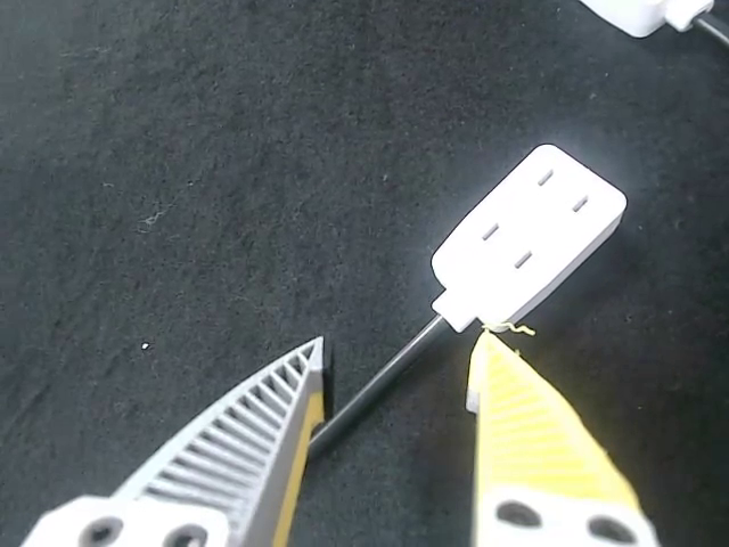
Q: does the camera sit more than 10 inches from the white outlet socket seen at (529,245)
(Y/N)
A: N
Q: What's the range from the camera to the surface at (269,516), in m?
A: 0.09 metres
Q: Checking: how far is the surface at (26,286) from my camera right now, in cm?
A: 21 centimetres
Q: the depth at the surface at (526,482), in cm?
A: 8 centimetres
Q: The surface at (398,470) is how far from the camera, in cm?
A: 15 centimetres
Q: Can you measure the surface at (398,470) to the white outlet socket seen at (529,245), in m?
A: 0.07 metres
